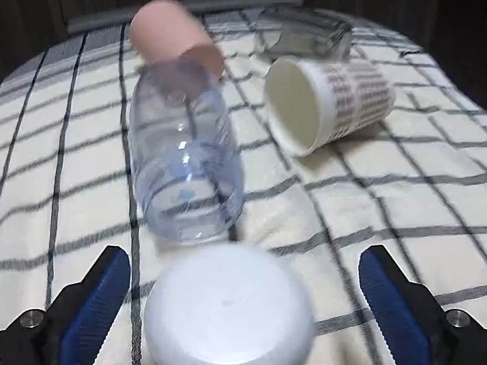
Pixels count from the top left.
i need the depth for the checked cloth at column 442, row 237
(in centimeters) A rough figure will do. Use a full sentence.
The checked cloth at column 442, row 237 is at a depth of 20 cm.

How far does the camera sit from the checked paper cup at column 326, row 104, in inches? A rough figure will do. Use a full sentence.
The distance from the camera to the checked paper cup at column 326, row 104 is 9 in.

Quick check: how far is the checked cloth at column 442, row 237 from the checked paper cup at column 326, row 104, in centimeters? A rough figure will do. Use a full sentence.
Taking depth into account, the checked cloth at column 442, row 237 and the checked paper cup at column 326, row 104 are 12 cm apart.

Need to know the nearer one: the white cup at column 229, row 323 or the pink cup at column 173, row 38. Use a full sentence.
Comparing how far the white cup at column 229, row 323 and the pink cup at column 173, row 38 are from the camera, the nearer is the white cup.

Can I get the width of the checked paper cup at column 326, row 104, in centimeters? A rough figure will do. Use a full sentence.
Width-wise, the checked paper cup at column 326, row 104 comes in at 6 cm.

